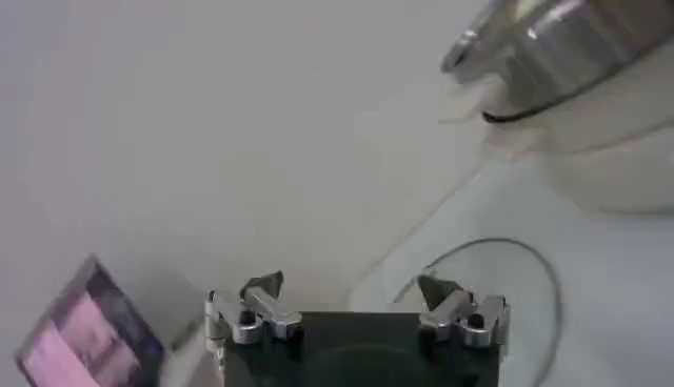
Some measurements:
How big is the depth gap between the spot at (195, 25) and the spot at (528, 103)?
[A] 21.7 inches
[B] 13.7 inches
B
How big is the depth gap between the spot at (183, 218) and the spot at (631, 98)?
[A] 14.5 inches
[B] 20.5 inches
B
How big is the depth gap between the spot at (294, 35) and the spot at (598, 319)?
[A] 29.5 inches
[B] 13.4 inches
B
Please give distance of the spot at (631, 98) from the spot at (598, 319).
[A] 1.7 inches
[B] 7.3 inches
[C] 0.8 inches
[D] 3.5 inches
B
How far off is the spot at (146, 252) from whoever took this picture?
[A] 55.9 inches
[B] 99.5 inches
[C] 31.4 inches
C
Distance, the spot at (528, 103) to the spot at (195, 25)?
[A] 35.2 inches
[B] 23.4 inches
B
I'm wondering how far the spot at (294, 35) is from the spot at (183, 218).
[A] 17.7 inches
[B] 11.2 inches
A
